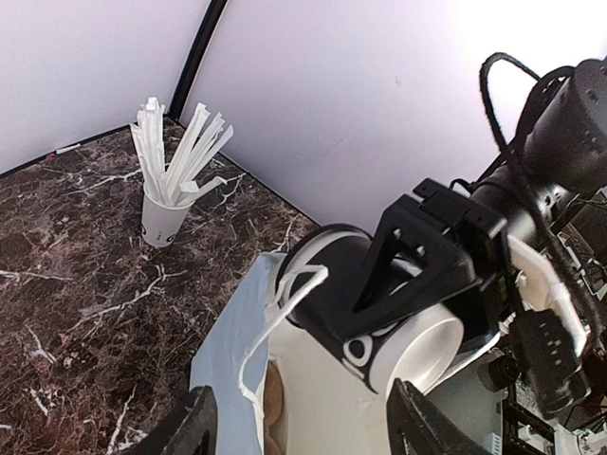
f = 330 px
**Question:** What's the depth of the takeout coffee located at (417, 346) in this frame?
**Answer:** 0.153 metres.

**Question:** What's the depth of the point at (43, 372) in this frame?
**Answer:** 0.301 metres.

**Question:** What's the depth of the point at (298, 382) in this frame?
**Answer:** 0.402 metres.

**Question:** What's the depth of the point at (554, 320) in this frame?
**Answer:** 0.113 metres.

